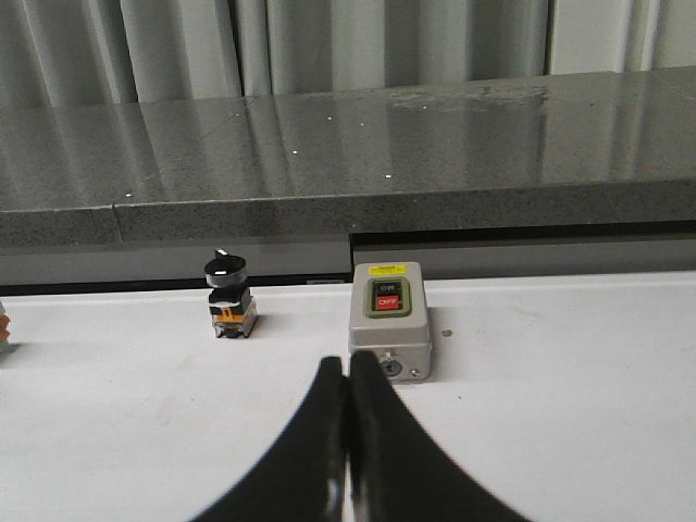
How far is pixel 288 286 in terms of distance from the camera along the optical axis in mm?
538

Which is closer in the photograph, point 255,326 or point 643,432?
point 643,432

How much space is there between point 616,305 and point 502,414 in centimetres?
17.8

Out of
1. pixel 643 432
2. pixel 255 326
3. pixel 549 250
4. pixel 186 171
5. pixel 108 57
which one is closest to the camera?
pixel 643 432

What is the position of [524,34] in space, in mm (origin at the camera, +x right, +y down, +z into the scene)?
(333, -395, 996)

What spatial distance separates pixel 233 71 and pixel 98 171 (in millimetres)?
497

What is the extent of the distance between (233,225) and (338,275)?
11.6cm

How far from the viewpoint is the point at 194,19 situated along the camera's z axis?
1.007 meters

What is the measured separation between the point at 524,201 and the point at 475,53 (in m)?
0.633

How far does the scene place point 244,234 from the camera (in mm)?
510

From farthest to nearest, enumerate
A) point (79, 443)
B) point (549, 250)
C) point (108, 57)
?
point (108, 57) → point (549, 250) → point (79, 443)

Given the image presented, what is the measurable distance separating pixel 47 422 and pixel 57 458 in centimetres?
4.3

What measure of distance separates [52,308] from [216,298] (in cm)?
20.7

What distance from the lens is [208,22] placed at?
3.286 feet

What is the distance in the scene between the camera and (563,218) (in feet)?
1.569

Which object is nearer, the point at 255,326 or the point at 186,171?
the point at 255,326

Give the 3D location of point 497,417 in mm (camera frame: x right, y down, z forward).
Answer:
(101, 111, 355)

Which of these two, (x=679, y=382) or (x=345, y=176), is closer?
(x=679, y=382)

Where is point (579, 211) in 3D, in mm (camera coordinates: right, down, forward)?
(207, -32, 474)

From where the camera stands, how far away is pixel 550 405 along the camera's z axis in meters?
0.360

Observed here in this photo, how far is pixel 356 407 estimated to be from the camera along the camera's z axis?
0.089 m

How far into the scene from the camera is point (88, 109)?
1037 millimetres

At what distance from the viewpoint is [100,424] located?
37.8 cm
